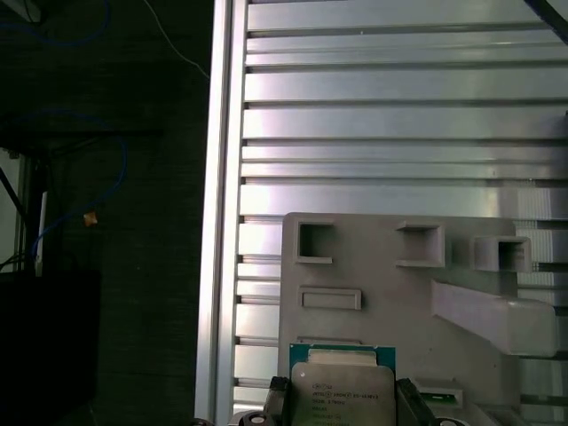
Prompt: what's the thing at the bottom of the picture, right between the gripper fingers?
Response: a computer processor chip

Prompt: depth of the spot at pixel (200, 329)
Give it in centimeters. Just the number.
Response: 34.8

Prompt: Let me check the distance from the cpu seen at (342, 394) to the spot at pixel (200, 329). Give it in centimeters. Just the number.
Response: 25.0

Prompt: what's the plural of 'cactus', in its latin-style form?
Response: cacti

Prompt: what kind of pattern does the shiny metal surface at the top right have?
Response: horizontal grooves

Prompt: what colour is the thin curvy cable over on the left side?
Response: blue

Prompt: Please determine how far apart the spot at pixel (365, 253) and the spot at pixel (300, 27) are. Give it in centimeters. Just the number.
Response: 24.3

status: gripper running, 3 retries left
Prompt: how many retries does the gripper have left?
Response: the gripper has 3 retries left.

